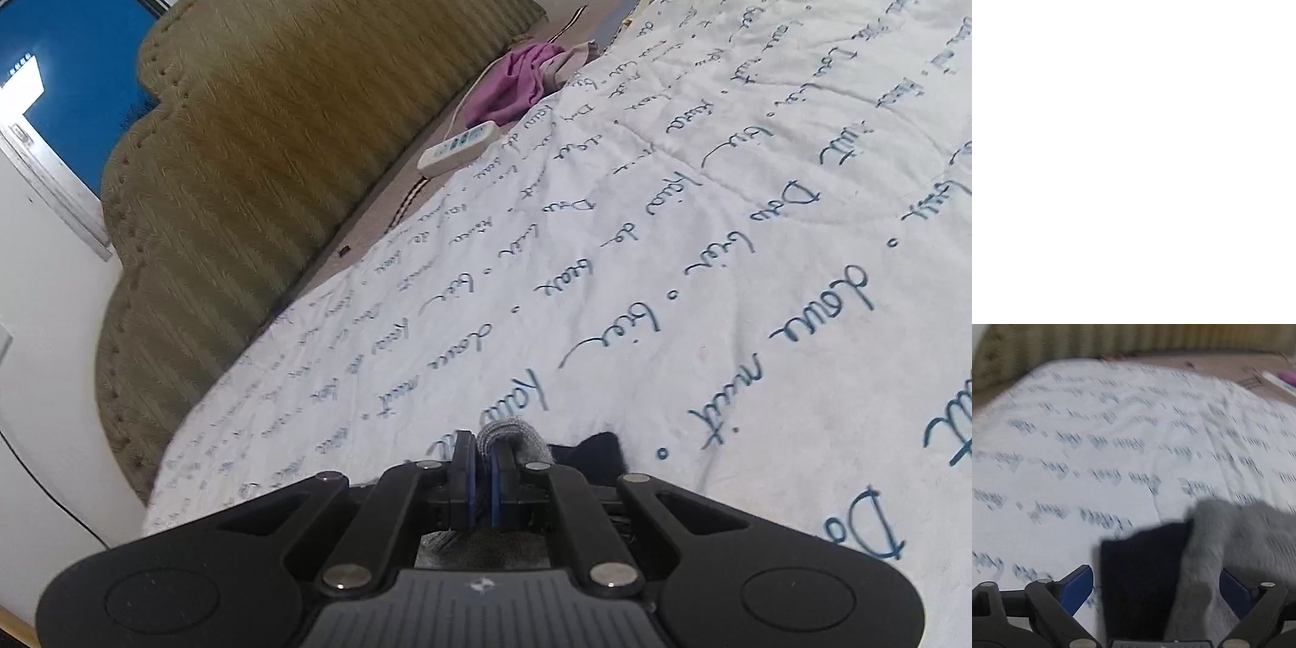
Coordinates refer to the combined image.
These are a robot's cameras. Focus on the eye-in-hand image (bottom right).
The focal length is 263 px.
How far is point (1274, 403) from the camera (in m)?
0.524
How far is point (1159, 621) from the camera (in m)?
0.166
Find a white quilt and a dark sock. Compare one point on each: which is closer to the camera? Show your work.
White quilt: pixel (1093, 456), depth: about 30.2 cm
Dark sock: pixel (1142, 575), depth: about 18.5 cm
Depths: 18.5 < 30.2
Answer: dark sock
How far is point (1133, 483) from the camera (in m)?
0.276
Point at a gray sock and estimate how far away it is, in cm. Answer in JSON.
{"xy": [1286, 551], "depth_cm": 23.7}
